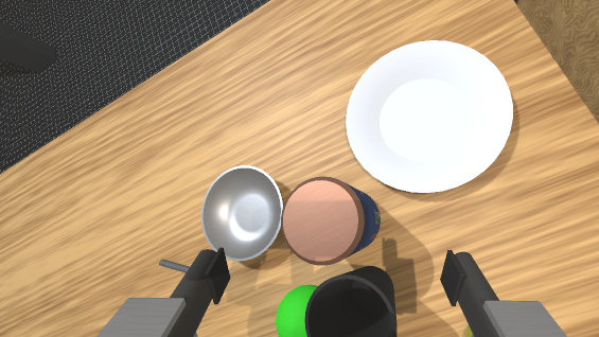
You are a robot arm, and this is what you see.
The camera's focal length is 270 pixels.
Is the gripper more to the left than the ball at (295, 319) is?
no

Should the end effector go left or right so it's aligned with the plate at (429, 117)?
It's right for the plate at (429, 117).

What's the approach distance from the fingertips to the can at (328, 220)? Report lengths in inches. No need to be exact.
3 inches or so.

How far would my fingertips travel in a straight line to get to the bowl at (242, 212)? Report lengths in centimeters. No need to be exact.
About 27 centimeters.

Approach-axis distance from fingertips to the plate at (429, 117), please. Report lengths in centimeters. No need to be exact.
The plate at (429, 117) is 22 centimeters ahead.

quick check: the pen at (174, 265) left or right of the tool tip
Going by the photo, left.

